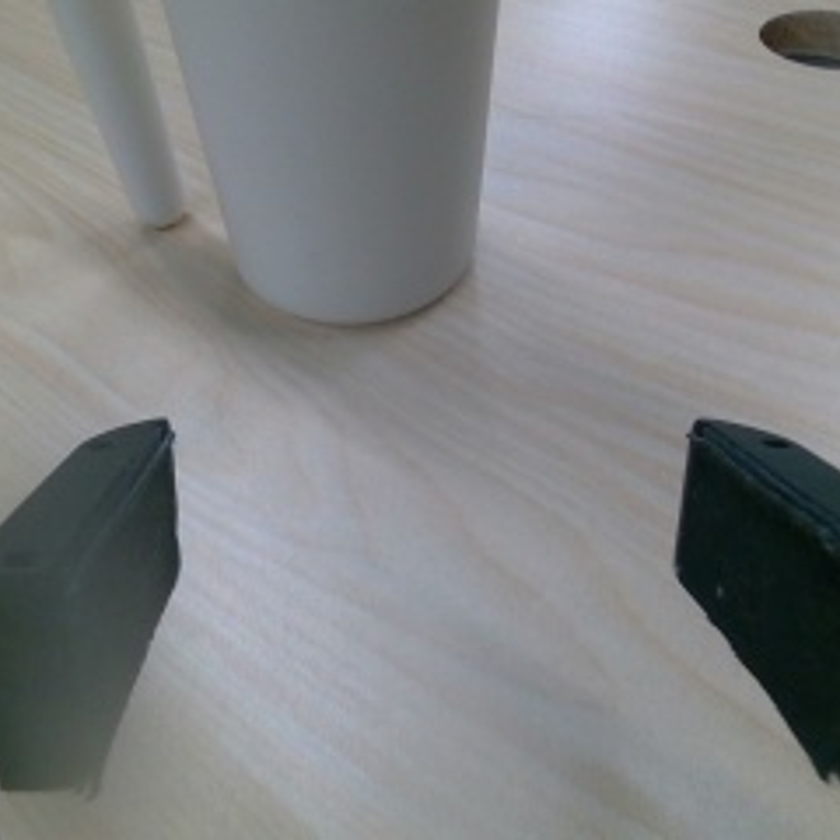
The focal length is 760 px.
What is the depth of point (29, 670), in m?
0.07
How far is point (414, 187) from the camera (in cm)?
17.4
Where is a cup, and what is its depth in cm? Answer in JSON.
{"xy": [341, 141], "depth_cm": 16.1}
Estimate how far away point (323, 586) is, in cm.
16.0
